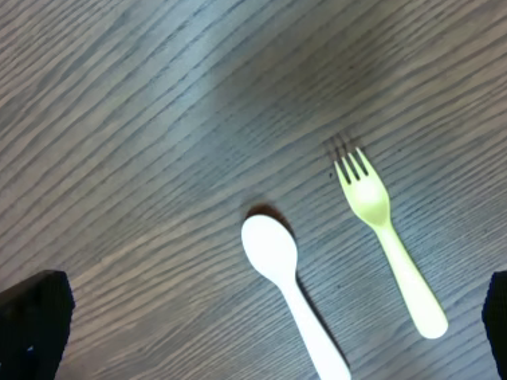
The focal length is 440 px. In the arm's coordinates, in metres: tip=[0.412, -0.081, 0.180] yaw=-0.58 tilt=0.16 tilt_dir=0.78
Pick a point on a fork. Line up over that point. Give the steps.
Fork: pixel (365, 192)
Going straight down, the gripper lands at: (262, 112)
Offset right in the image ≈ 0.066 m
Offset up in the image ≈ -0.051 m
Image right, in the arm's axes = (cos(yaw), sin(yaw)) = (cos(-0.58), sin(-0.58)) = (0.836, -0.548)
Image up, in the arm's axes = (-sin(yaw), cos(yaw)) = (0.548, 0.836)
Move = offset right × image right + offset up × image up = 0.066 × (0.836, -0.548) + (-0.051) × (0.548, 0.836) = (0.027, -0.079) m
Goal = tip + move = (0.412, -0.081) + (0.027, -0.079) = (0.439, -0.160) m
Length of the move = √(0.027² + (-0.079)²) = 0.083 m
Lined up before moving (within 0.02 m)? 0.083 ≥ 0.02, so no
